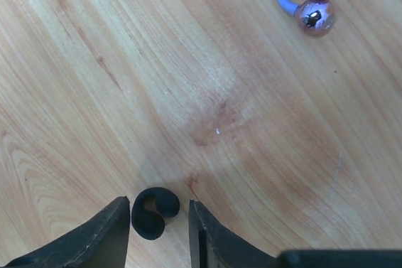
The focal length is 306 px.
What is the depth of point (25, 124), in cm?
18.0
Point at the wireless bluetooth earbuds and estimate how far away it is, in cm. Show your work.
Pixel: (150, 217)
Opposite edges: (136, 232), (169, 190)
Size in pixels = √((169 − 136)² + (232 − 190)²) = 53 px
Physical size ≈ 2.7 cm
Depth = focal length × physical size ÷ size in pixels = 306 × 2.7 ÷ 53 = 15.6 cm
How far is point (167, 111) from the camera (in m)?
0.148
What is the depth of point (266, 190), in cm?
13.9
